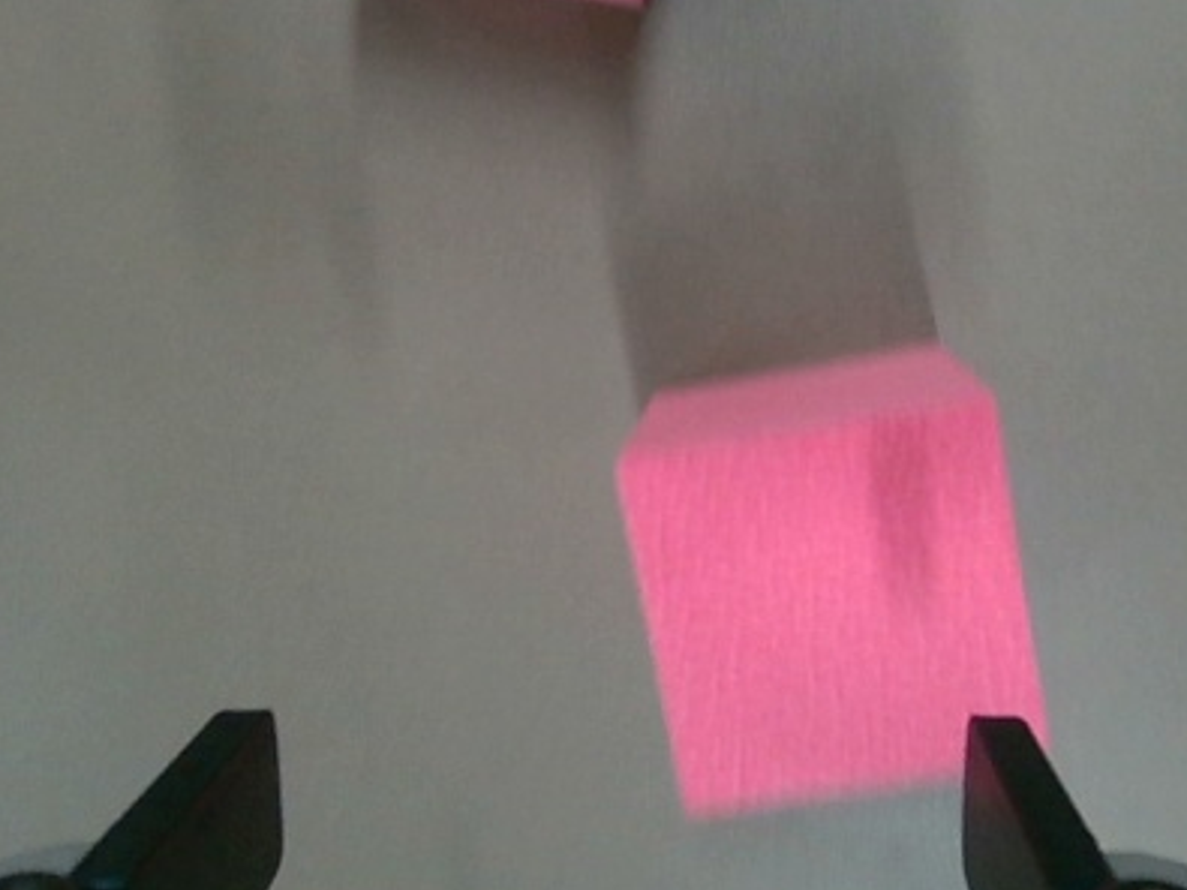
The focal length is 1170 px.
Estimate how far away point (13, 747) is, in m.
0.263
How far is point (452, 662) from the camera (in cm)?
25.4
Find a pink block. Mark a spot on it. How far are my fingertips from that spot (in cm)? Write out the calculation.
Where the fingertips would meet: at (621, 781), depth ≈ 16.4 cm
Pink block: at (815, 509), depth ≈ 18.2 cm
Forward = object depth - fingertip depth = 18.2 - 16.4 = 1.8 cm
Right of the fingertips ≈ 2.9 cm
Down from the fingertips ≈ -3.6 cm
Total distance = √(forward² + right² + down²) = √(1.8² + 2.9² + (-3.6)²) = 5.0 cm
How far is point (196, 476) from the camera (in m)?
0.252
